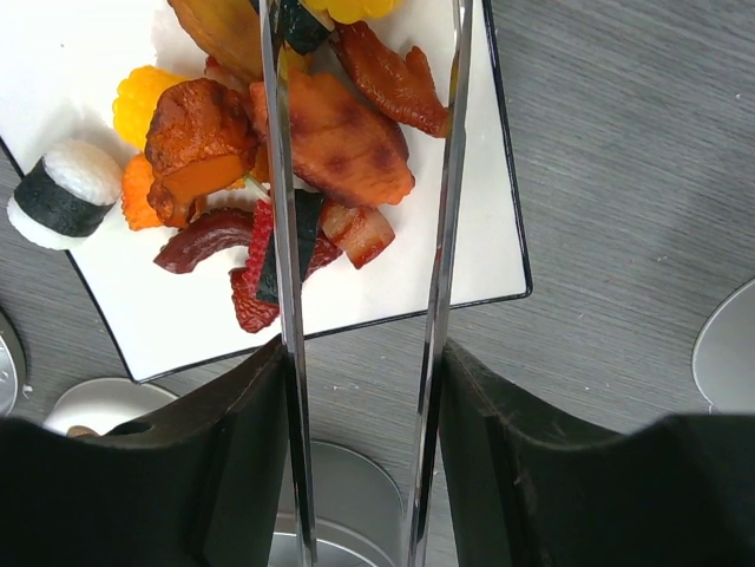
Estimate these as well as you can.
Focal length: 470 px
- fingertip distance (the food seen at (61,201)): 14 cm.
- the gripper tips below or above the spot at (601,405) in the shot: Above.
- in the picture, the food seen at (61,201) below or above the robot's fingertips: Above.
